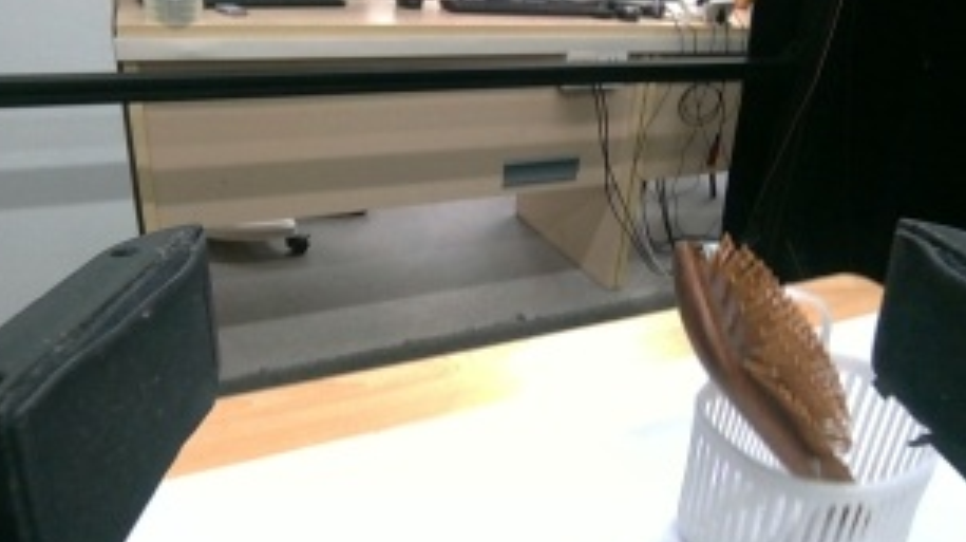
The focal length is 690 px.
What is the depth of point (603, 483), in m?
0.434
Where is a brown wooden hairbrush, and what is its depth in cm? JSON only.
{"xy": [758, 347], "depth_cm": 28.1}
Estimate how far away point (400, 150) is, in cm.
154.6
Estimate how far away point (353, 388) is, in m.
0.535
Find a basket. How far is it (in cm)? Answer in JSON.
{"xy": [771, 527], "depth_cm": 33.7}
